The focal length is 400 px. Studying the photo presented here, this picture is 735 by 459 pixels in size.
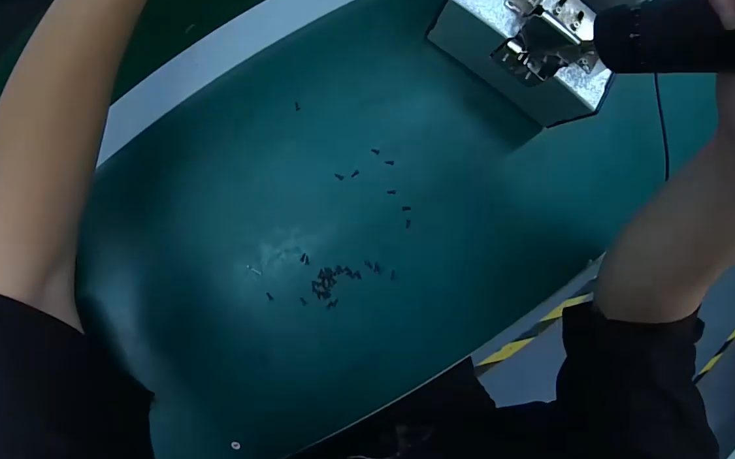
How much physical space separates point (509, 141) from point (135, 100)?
1.009 ft

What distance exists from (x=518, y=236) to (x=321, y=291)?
0.16 meters

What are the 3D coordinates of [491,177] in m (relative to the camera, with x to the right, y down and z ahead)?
(0.098, -0.041, 0.305)

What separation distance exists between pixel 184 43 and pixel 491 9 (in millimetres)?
245

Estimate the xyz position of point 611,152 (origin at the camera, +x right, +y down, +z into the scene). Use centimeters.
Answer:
(21.4, -6.6, 30.1)

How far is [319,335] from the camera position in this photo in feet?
1.01

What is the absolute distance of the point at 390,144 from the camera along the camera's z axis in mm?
300

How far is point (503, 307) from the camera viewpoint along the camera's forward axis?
0.31 m

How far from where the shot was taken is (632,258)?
23.0cm

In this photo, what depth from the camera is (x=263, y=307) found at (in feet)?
0.99

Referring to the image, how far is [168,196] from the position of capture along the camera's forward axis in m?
0.29

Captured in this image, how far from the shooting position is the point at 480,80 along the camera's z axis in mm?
299

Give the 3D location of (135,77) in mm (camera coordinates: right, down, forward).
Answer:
(-196, -124, 278)

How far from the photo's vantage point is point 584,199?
30.8 centimetres

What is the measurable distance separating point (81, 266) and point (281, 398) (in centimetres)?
20.6

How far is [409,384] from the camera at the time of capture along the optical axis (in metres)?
0.31
